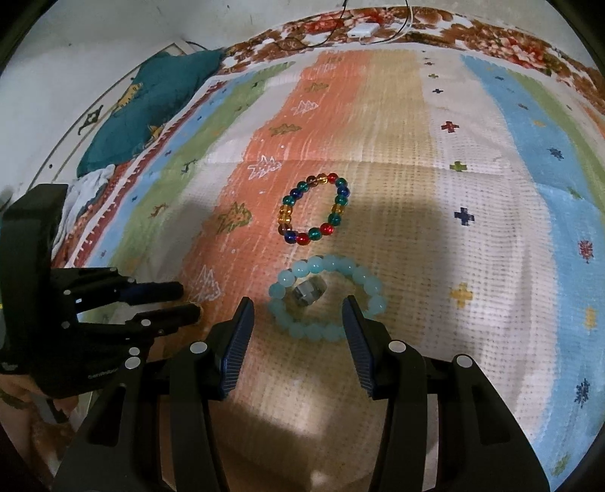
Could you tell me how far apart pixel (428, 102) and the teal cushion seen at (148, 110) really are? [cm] About 67.6cm.
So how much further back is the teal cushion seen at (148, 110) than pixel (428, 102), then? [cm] It's 24.8cm farther away.
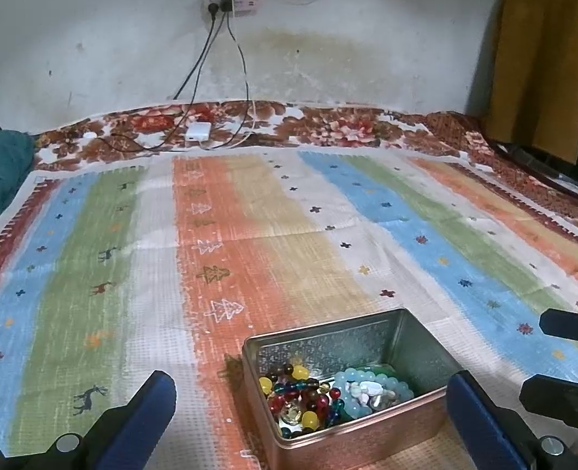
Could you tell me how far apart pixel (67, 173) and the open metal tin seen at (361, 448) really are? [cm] About 86.2cm.
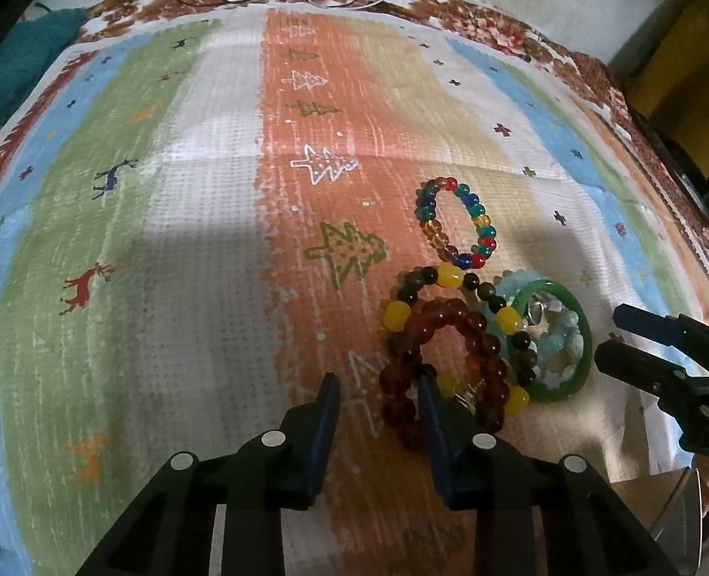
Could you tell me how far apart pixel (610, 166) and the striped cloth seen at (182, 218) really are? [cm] About 58.4cm.
